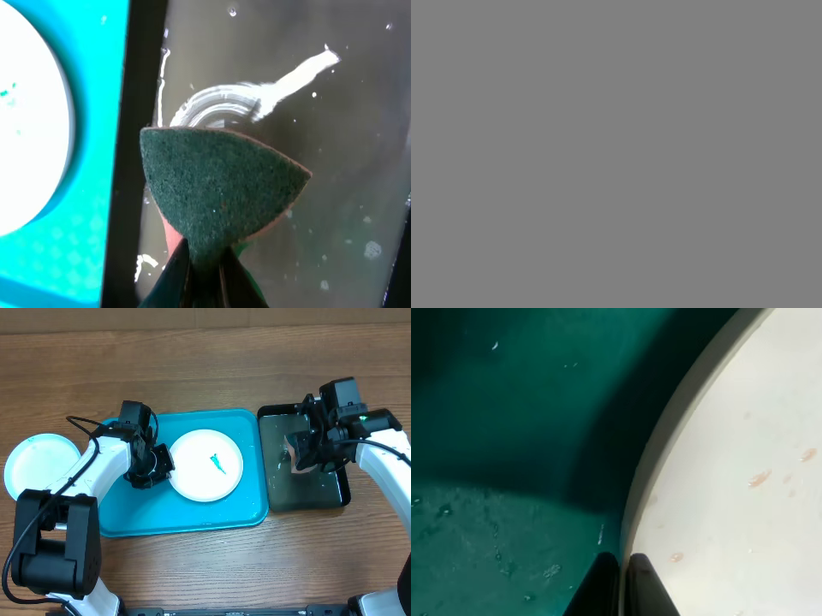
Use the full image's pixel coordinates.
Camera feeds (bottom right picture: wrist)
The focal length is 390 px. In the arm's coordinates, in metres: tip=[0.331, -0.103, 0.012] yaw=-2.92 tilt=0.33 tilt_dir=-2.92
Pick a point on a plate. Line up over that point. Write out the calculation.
Plate: at (810, 459)
Where the gripper would land: (599, 528)
Gap right in the picture ~ 0.069 m
Gap up in the picture ~ 0.012 m
Picture right, in the arm's axes = (cos(yaw), sin(yaw)) = (cos(-2.92), sin(-2.92)) = (-0.976, -0.220)
Picture up, in the arm's axes = (-sin(yaw), cos(yaw)) = (0.220, -0.976)
Move = gap right * picture right + gap up * picture up = 0.069 * (-0.976, -0.220) + 0.012 * (0.220, -0.976) = (-0.065, -0.027) m
Goal = tip + move = (0.331, -0.103) + (-0.065, -0.027) = (0.266, -0.130) m
Distance to move = sqrt((-0.065)**2 + (-0.027)**2) = 0.070 m
Already lined up (within 0.02 m)? 0.070 >= 0.02, so no
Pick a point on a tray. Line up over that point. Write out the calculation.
Tray: at (787, 458)
Where the gripper would land: (599, 528)
Gap right in the picture ~ 0.060 m
Gap up in the picture ~ 0.014 m
Picture right, in the arm's axes = (cos(yaw), sin(yaw)) = (cos(-2.92), sin(-2.92)) = (-0.976, -0.220)
Picture up, in the arm's axes = (-sin(yaw), cos(yaw)) = (0.220, -0.976)
Move = gap right * picture right + gap up * picture up = 0.060 * (-0.976, -0.220) + 0.014 * (0.220, -0.976) = (-0.055, -0.027) m
Goal = tip + move = (0.331, -0.103) + (-0.055, -0.027) = (0.276, -0.130) m
Distance to move = sqrt((-0.055)**2 + (-0.027)**2) = 0.061 m
Already lined up (within 0.02 m)? 0.061 >= 0.02, so no
